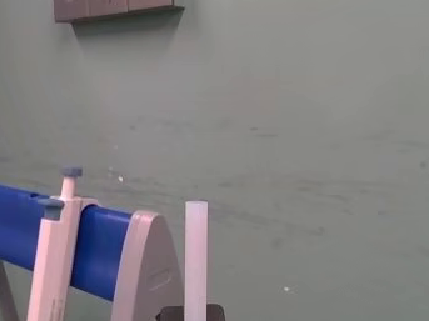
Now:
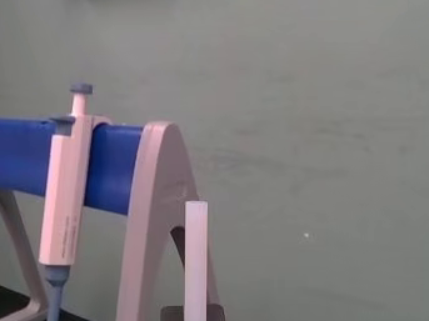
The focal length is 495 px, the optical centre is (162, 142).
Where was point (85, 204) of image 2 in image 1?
[71, 284]
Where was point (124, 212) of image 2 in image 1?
[109, 298]
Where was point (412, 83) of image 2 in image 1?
[391, 150]
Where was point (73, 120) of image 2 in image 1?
[62, 205]
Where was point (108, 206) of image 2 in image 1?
[94, 289]
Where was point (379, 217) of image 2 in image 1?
[358, 277]
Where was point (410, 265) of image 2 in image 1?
out of view
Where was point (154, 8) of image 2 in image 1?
[144, 57]
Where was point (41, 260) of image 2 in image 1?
out of view
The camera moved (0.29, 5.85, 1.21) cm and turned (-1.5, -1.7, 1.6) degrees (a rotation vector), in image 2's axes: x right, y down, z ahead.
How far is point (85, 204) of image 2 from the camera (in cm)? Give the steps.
In image 1: (71, 284)
Lens distortion: small
Without the rotation = (71, 284) rotated by (1.5, 1.7, -1.6) degrees = (90, 272)
Disparity in y = 272 - 204 = 68 px
Pixels from centre = 272 - 142 = 130 px
Depth = (focal length * move down - pixels from centre * move ahead) / disparity = (495 * 5.85 - 130 * 1.21) / 68 = (2895.75 - 157.3) / 68 = 2738.45 / 68 = 40.3 cm
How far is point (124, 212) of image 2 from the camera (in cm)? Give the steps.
In image 1: (109, 298)
Lens distortion: small
Without the rotation = (109, 298) rotated by (1.5, 1.7, -1.6) degrees = (128, 285)
Disparity in y = 285 - 212 = 73 px
Pixels from centre = 285 - 142 = 143 px
Depth = (focal length * move down - pixels from centre * move ahead) / disparity = (495 * 5.85 - 143 * 1.21) / 73 = (2895.75 - 173.03) / 73 = 2722.72 / 73 = 37.3 cm
